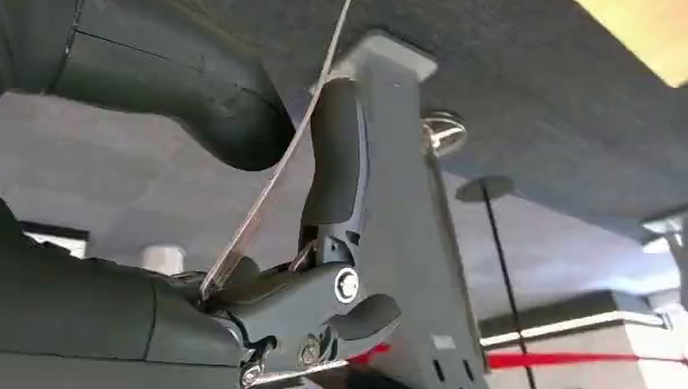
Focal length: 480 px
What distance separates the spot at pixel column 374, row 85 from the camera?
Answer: From where the picture was taken, the spot at pixel column 374, row 85 is about 1.401 metres away.
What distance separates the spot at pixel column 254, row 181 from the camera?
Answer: From where the picture was taken, the spot at pixel column 254, row 181 is about 2.169 metres away.
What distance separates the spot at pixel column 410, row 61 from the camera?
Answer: From where the picture was taken, the spot at pixel column 410, row 61 is about 1.494 metres away.
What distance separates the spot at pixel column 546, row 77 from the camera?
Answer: From where the picture was taken, the spot at pixel column 546, row 77 is about 1.753 metres away.
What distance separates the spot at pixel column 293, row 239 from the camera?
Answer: From where the picture was taken, the spot at pixel column 293, row 239 is about 2.886 metres away.
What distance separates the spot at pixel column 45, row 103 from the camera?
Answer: From where the picture was taken, the spot at pixel column 45, row 103 is about 1.495 metres away.
